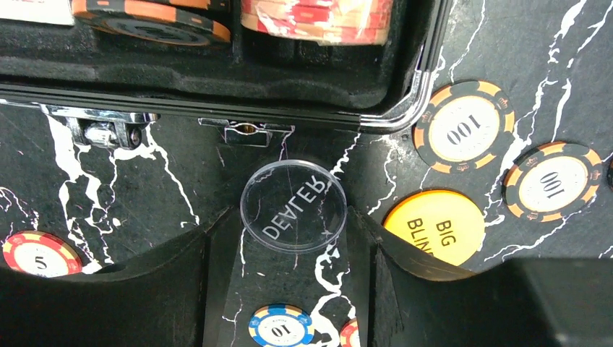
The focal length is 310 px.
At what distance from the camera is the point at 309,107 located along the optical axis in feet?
0.290

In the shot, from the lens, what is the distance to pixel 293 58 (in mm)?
103

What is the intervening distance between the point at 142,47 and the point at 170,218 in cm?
9.0

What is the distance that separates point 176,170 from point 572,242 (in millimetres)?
197

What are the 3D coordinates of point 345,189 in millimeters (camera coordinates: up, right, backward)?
(-6, 18, -146)

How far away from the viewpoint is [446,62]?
0.390ft

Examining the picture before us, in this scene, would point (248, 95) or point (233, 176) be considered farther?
point (233, 176)

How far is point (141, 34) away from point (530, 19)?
0.428 ft

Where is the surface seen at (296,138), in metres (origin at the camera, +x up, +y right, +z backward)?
(0.017, -0.004, -0.135)

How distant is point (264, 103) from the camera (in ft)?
0.288

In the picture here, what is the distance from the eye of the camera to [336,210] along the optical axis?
0.150m

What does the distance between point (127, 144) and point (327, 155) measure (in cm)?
7.7

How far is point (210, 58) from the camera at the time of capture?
9.1 centimetres

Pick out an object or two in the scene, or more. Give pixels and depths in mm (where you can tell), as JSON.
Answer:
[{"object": "latch", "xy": [246, 131]}, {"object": "case", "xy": [303, 108], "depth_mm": 88}, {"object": "clear dealer disc", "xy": [294, 207]}, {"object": "table", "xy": [144, 181], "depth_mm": 148}]

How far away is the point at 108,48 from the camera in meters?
0.091

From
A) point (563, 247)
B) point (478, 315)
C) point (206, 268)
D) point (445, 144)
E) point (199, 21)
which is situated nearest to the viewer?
point (478, 315)

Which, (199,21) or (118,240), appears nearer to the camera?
(199,21)

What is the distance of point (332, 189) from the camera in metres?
0.146
